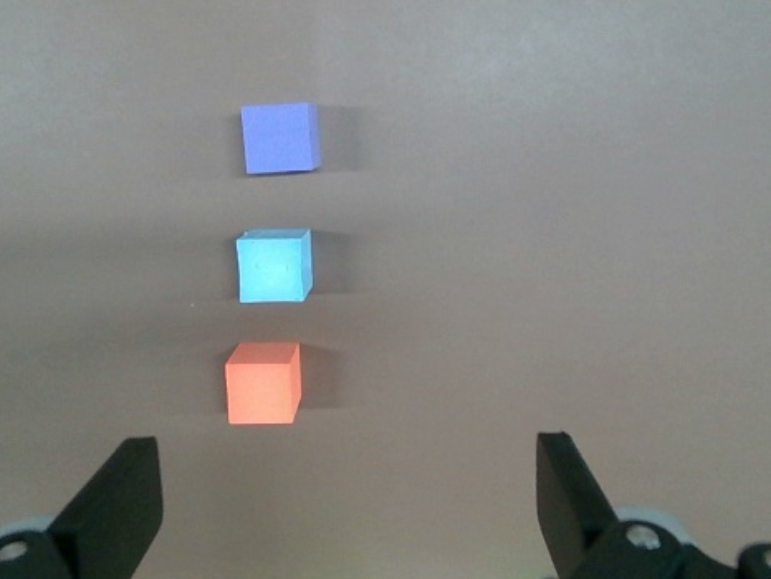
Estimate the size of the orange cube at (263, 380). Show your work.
True size ~ 7.7 cm
Endpoints: (263, 343), (263, 422)
Size in pixels = 422 - 343 = 79 px
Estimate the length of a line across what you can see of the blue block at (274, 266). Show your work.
True size ~ 6.5 cm
Endpoints: (273, 231), (276, 302)
Size in pixels = sqrt((276 - 273)**2 + (302 - 231)**2) = 71 px
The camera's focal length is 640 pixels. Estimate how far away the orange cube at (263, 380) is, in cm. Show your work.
Distance = focal length * true size / size in pixels = 640 * 7.7 / 79 = 62.4 cm
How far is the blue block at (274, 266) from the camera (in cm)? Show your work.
Distance = focal length * true size / size in pixels = 640 * 6.5 / 71 = 58.6 cm
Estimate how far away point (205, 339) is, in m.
0.67
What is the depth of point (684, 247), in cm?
63.8
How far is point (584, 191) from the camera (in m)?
0.63
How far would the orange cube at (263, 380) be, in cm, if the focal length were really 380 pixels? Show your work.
Distance = focal length * true size / size in pixels = 380 * 7.7 / 79 = 37.0 cm
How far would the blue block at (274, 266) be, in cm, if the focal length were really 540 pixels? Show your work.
Distance = focal length * true size / size in pixels = 540 * 6.5 / 71 = 49.4 cm
